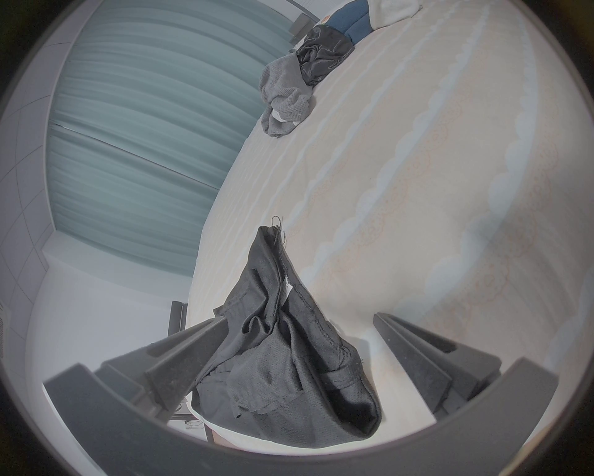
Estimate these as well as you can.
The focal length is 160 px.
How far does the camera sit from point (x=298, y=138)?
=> around 25.9 cm
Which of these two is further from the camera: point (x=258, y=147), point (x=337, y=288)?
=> point (x=258, y=147)
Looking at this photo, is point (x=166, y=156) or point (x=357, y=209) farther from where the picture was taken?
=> point (x=166, y=156)
